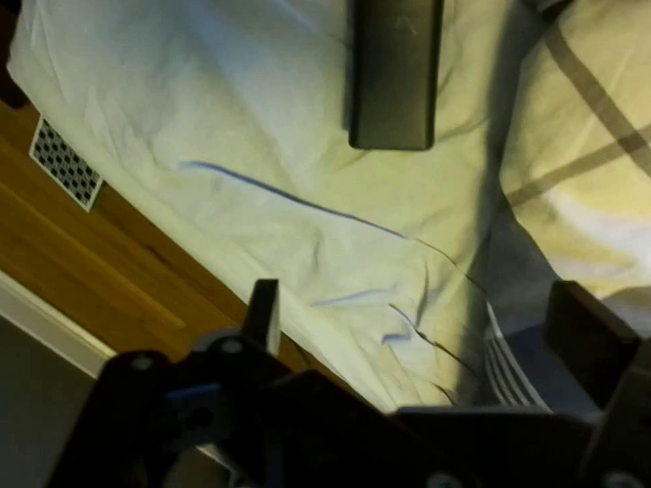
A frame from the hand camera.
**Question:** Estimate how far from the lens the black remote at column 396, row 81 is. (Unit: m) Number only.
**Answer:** 0.285

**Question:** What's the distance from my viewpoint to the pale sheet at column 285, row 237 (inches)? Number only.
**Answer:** 15.0

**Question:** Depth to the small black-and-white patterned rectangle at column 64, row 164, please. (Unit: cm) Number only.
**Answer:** 117.3

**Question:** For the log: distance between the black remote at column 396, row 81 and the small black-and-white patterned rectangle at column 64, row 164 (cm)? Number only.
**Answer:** 111.1

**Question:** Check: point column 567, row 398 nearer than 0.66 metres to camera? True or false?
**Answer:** true

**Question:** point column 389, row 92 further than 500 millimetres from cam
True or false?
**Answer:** false

